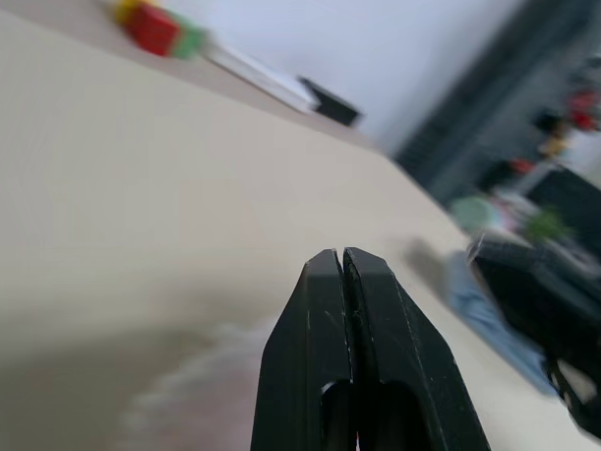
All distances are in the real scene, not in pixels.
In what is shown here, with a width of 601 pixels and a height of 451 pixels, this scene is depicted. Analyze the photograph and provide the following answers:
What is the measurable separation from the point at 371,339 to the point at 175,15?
52.9 centimetres

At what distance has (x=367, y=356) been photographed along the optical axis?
0.062m

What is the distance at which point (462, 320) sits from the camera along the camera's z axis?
1.301ft

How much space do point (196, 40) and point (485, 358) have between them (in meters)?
0.489

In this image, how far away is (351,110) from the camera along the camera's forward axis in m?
0.804

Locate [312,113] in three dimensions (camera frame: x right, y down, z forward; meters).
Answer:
(0.022, -0.213, 0.736)

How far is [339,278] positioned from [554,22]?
48.51 inches

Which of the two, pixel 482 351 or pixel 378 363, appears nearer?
pixel 378 363

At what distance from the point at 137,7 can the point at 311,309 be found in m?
0.485

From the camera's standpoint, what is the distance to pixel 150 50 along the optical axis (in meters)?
0.440

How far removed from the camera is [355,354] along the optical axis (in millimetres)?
66

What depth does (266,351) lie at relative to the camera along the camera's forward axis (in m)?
0.066

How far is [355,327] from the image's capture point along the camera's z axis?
70mm

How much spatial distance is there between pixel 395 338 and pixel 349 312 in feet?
0.044

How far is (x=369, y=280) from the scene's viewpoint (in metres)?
0.076

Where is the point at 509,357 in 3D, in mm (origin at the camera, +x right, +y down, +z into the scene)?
(212, 135, 386)

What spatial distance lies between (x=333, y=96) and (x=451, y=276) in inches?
18.84

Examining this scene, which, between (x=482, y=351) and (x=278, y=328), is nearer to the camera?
(x=278, y=328)

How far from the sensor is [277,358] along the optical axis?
0.205 feet

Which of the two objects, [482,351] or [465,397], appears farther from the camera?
[482,351]

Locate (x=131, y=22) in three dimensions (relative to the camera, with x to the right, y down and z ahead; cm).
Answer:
(-19.3, -23.2, 43.7)
